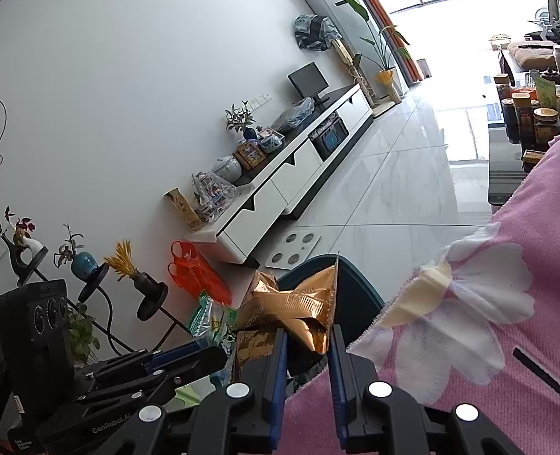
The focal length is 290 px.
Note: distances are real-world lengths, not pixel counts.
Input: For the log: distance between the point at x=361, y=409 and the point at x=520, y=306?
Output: 0.12 metres
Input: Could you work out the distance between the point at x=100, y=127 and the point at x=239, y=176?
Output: About 0.95 metres, straight-line.
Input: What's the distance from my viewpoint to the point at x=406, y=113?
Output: Somewhere near 2.32 metres.
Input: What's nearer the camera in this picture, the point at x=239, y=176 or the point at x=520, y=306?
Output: The closer one is the point at x=520, y=306.
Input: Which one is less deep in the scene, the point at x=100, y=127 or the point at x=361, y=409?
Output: The point at x=361, y=409 is closer.
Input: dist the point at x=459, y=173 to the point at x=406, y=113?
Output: Looks like 1.26 metres.
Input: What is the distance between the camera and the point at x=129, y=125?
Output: Maybe 1.48 metres.
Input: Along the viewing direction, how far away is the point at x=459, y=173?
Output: I'd estimate 1.33 metres.
